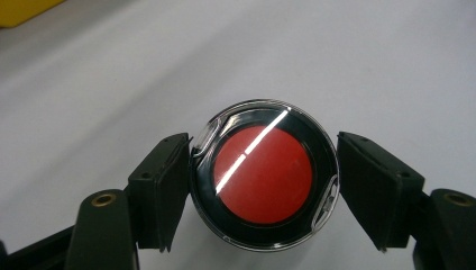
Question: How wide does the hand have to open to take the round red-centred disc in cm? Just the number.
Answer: 3.4

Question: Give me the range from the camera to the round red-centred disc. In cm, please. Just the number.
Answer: 8.6

